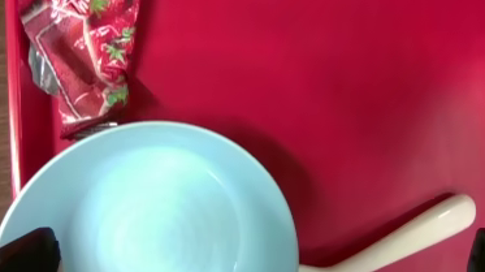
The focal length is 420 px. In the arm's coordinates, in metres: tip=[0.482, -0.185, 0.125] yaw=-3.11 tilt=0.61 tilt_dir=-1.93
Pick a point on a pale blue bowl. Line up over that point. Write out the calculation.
Pale blue bowl: at (159, 202)
Where the gripper would land: (201, 189)
Offset right in the image ≈ -0.020 m
Offset up in the image ≈ -0.005 m
Image right, in the arm's axes = (cos(yaw), sin(yaw)) = (cos(-3.11), sin(-3.11)) = (-1.000, -0.032)
Image up, in the arm's axes = (-sin(yaw), cos(yaw)) = (0.032, -1.000)
Move = offset right × image right + offset up × image up = -0.020 × (-1.000, -0.032) + (-0.005) × (0.032, -1.000) = (0.020, 0.006) m
Goal = tip + move = (0.482, -0.185) + (0.020, 0.006) = (0.502, -0.179) m
Distance to move = √(0.020² + 0.006²) = 0.021 m
Lined up before the move (within 0.02 m)? 0.021 ≥ 0.02, so no
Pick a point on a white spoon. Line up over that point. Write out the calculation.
White spoon: at (447, 217)
Where the gripper would land: (201, 189)
Offset right in the image ≈ 0.145 m
Offset up in the image ≈ -0.018 m
Image right, in the arm's axes = (cos(yaw), sin(yaw)) = (cos(-3.11), sin(-3.11)) = (-1.000, -0.032)
Image up, in the arm's axes = (-sin(yaw), cos(yaw)) = (0.032, -1.000)
Move = offset right × image right + offset up × image up = 0.145 × (-1.000, -0.032) + (-0.018) × (0.032, -1.000) = (-0.146, 0.013) m
Goal = tip + move = (0.482, -0.185) + (-0.146, 0.013) = (0.336, -0.172) m
Distance to move = √((-0.146)² + 0.013²) = 0.147 m
Lined up before the move (within 0.02 m)? 0.147 ≥ 0.02, so no
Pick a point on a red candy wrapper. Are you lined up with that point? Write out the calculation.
Red candy wrapper: at (78, 1)
Where the gripper would land: (201, 189)
Offset right in the image ≈ -0.061 m
Offset up in the image ≈ 0.090 m
Image right, in the arm's axes = (cos(yaw), sin(yaw)) = (cos(-3.11), sin(-3.11)) = (-1.000, -0.032)
Image up, in the arm's axes = (-sin(yaw), cos(yaw)) = (0.032, -1.000)
Move = offset right × image right + offset up × image up = -0.061 × (-1.000, -0.032) + 0.090 × (0.032, -1.000) = (0.064, -0.088) m
Goal = tip + move = (0.482, -0.185) + (0.064, -0.088) = (0.546, -0.273) m
Distance to move = √(0.064² + (-0.088)²) = 0.109 m
Lined up (within 0.02 m)? 0.109 ≥ 0.02, so no
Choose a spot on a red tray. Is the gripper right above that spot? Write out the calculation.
Red tray: at (338, 46)
Where the gripper would land: (201, 189)
Offset right in the image ≈ 0.079 m
Offset up in the image ≈ 0.082 m
Image right, in the arm's axes = (cos(yaw), sin(yaw)) = (cos(-3.11), sin(-3.11)) = (-1.000, -0.032)
Image up, in the arm's axes = (-sin(yaw), cos(yaw)) = (0.032, -1.000)
Move = offset right × image right + offset up × image up = 0.079 × (-1.000, -0.032) + 0.082 × (0.032, -1.000) = (-0.076, -0.085) m
Goal = tip + move = (0.482, -0.185) + (-0.076, -0.085) = (0.406, -0.270) m
Distance to move = √((-0.076)² + (-0.085)²) = 0.114 m
Lined up (within 0.02 m)? 0.114 ≥ 0.02, so no
